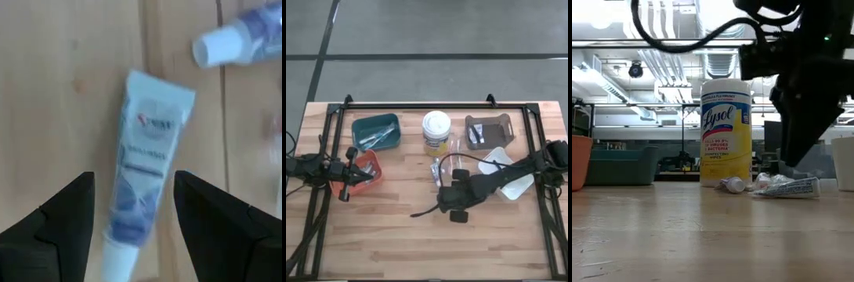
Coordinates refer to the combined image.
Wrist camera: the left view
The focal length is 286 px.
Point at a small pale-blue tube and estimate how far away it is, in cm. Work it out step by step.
Pixel: (141, 180)
Endpoints: (101, 265), (164, 81)
Size in the image = √((164 − 101)² + (265 − 81)²) = 194 px
Physical size ≈ 9.6 cm
Depth = focal length × physical size ÷ size in the image = 286 × 9.6 ÷ 194 = 14.2 cm
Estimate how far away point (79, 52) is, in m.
0.138
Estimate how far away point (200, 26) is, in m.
0.149
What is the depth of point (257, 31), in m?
0.134
